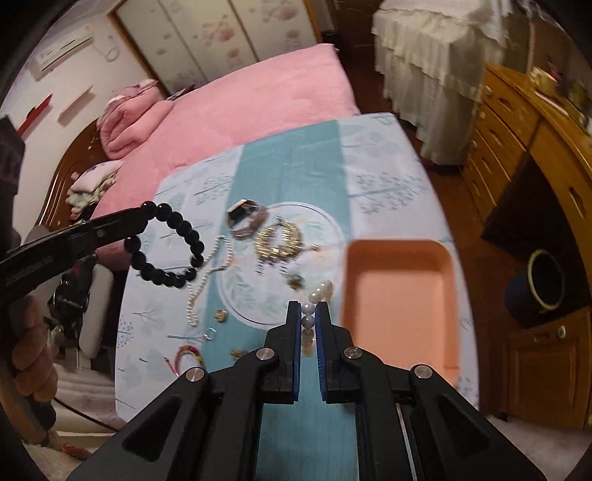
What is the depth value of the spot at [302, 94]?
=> 810 mm
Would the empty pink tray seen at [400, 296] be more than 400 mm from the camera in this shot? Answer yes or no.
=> No
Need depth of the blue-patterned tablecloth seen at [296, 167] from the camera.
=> 412 mm
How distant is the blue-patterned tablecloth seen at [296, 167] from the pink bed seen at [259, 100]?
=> 791 mm
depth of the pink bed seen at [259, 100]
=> 905 mm
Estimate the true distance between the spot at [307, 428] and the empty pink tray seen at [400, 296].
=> 202 mm
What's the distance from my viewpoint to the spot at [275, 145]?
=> 465 mm
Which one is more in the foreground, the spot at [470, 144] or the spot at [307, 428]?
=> The spot at [307, 428]
